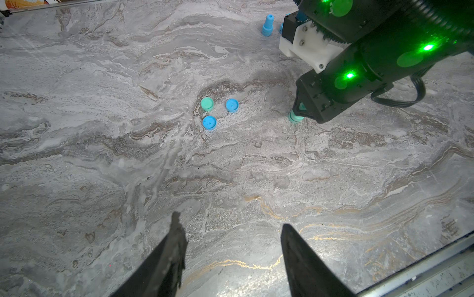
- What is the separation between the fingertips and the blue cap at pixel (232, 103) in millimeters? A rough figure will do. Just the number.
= 273
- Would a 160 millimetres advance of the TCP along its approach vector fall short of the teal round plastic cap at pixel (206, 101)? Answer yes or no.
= Yes
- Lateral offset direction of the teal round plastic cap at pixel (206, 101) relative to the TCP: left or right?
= left
